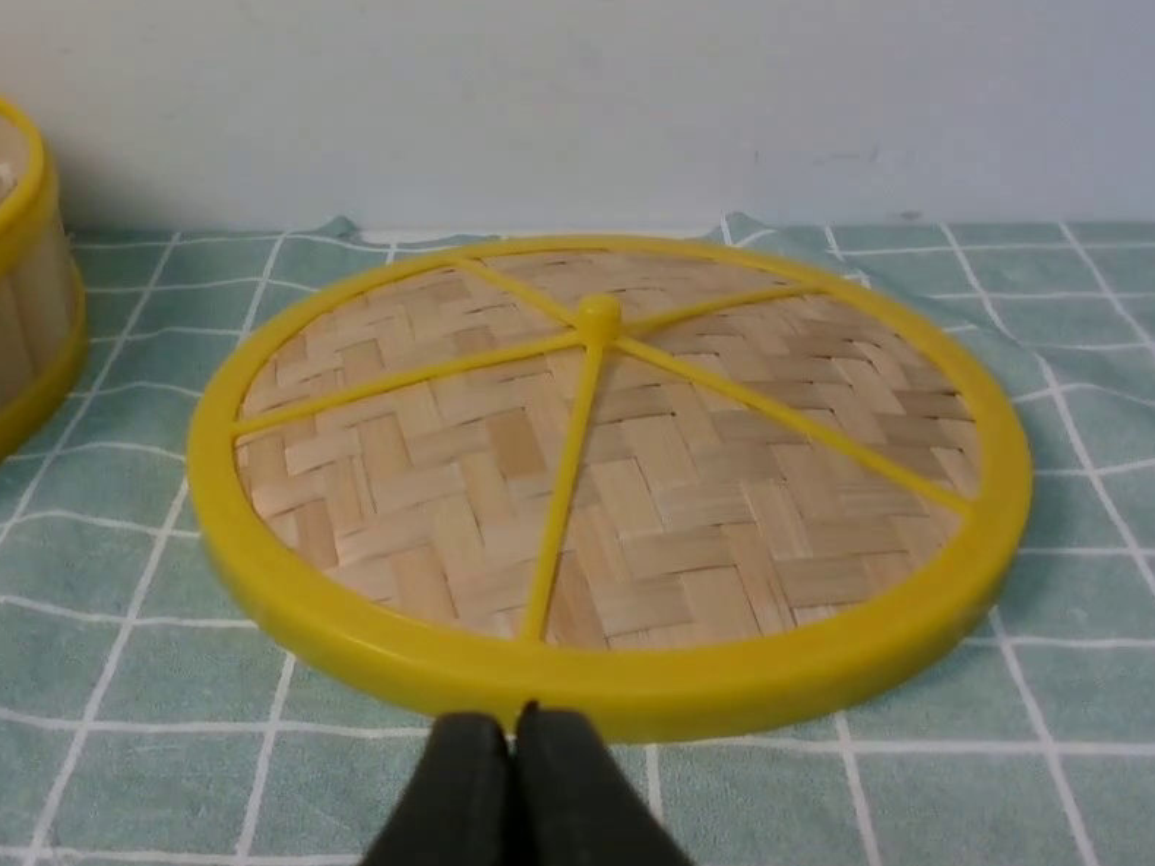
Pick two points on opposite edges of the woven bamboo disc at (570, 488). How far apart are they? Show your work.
Actual size ≈ 24.0 cm
Endpoints: (195, 488), (1029, 488)
Size in pixels = 1029 - 195 = 834 px
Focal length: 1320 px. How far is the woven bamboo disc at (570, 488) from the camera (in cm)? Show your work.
Distance from the camera = focal length × actual size / size in pixels = 1320 × 24.0 / 834 = 38.0 cm
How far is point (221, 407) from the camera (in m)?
0.431
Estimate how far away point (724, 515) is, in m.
0.363
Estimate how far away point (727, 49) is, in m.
0.537
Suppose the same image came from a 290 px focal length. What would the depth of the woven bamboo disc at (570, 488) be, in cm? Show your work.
Distance from the camera = focal length × actual size / size in pixels = 290 × 24.0 / 834 = 8.3 cm
